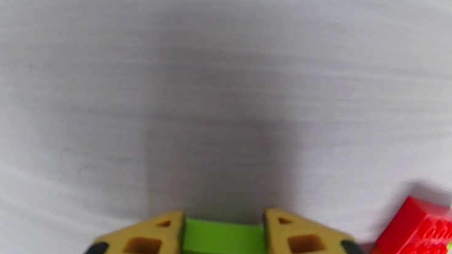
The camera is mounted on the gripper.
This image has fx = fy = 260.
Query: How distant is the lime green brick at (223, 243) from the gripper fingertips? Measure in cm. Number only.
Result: 1.5
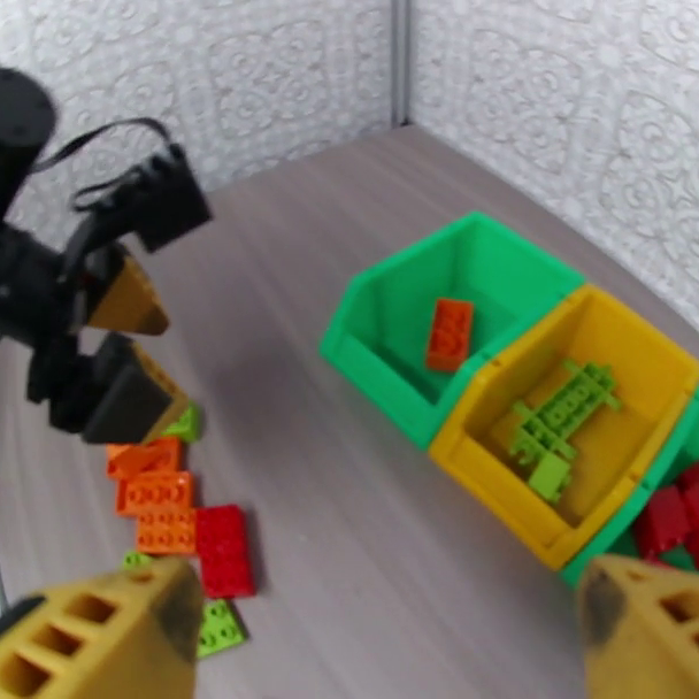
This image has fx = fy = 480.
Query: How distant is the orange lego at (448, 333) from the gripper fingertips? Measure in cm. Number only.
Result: 31.5
